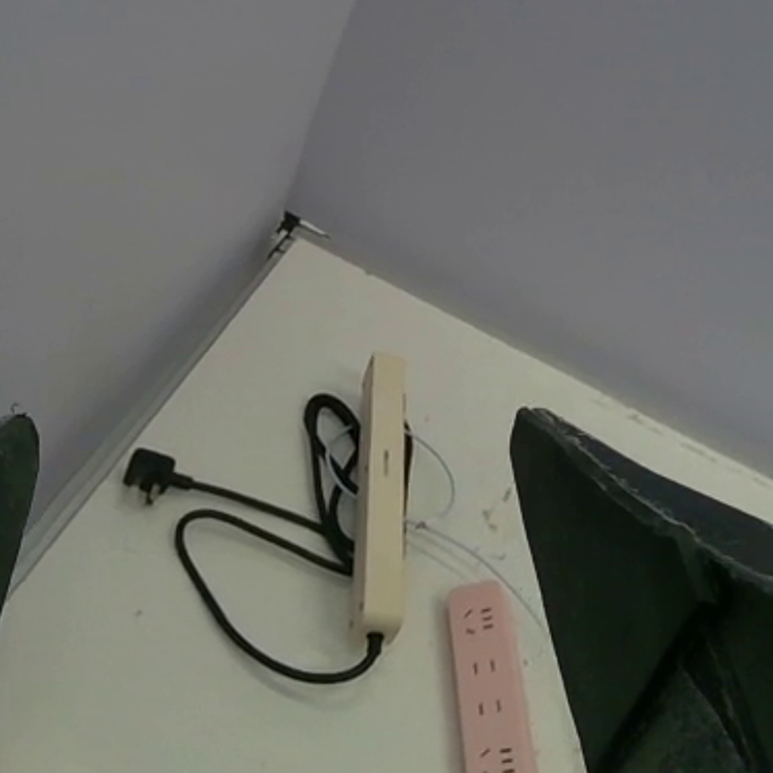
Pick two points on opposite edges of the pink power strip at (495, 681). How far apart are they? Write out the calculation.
Actual span: about 4.6 cm
Edge pixels: (457, 686), (521, 679)
Span in pixels = sqrt((521 - 457)^2 + (686 - 679)^2) = 64 px
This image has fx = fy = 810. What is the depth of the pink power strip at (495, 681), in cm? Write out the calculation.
Depth = focal length * actual span / span in pixels = 810 * 4.6 / 64 = 58.2 cm
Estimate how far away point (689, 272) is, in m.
0.810
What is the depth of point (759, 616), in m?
0.069
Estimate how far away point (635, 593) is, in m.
0.095
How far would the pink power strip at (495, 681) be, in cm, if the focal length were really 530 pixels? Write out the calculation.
Depth = focal length * actual span / span in pixels = 530 * 4.6 / 64 = 38.1 cm
